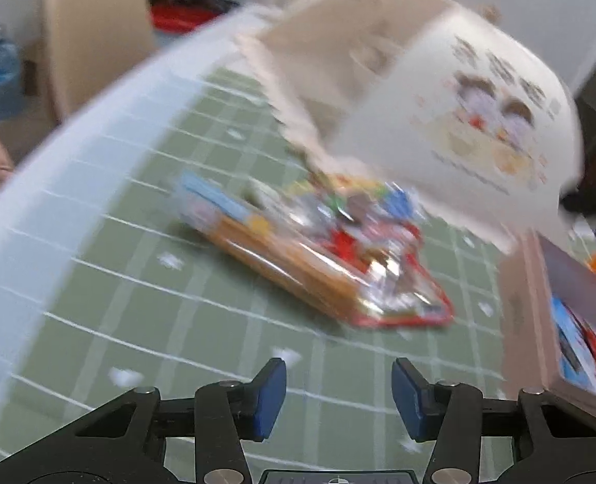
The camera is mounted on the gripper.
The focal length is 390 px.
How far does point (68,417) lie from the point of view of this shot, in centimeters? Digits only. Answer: 17.7
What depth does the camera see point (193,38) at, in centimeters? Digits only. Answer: 61.7
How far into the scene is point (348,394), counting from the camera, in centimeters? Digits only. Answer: 24.6
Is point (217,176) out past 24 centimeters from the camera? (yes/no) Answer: Yes
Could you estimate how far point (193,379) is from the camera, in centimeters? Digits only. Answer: 22.1
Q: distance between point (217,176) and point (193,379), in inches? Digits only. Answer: 7.9
